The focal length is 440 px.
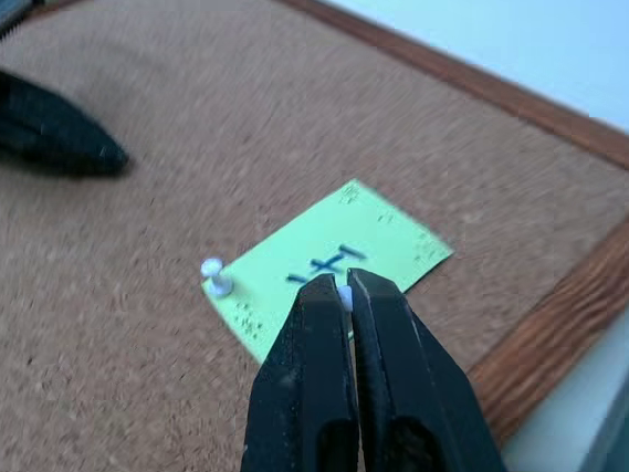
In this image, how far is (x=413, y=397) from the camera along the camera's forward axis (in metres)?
0.063

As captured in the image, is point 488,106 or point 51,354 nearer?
point 51,354

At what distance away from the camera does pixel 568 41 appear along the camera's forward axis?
24.6 centimetres

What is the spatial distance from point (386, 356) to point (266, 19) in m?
0.251

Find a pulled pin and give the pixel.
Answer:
(343, 292)

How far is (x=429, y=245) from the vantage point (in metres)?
0.154

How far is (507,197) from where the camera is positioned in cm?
16.6

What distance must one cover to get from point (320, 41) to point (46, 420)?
21.9 cm

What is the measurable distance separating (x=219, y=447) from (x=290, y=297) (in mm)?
50

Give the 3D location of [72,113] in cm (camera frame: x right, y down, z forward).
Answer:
(-10.6, -5.4, 18.6)

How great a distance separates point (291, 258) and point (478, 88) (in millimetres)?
125

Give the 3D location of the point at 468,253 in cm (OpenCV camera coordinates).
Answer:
(5.3, 0.6, 15.2)

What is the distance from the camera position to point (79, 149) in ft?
0.585

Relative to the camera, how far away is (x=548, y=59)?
0.237 m

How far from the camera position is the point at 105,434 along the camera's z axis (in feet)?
0.397

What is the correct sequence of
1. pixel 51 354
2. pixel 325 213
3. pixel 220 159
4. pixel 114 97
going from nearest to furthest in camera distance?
1. pixel 51 354
2. pixel 325 213
3. pixel 220 159
4. pixel 114 97

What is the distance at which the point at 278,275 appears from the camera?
15.0cm

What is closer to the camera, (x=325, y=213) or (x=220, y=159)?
(x=325, y=213)
